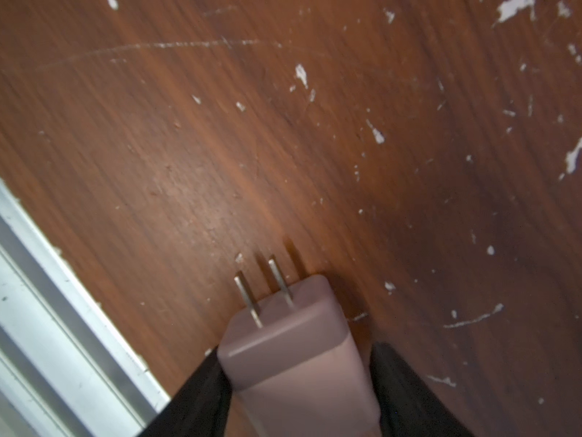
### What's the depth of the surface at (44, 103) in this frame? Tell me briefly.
Estimated at 3.7 inches.

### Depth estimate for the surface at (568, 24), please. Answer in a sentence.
I'd say 3.8 inches.

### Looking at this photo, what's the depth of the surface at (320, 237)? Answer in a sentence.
The depth is 4.0 inches.

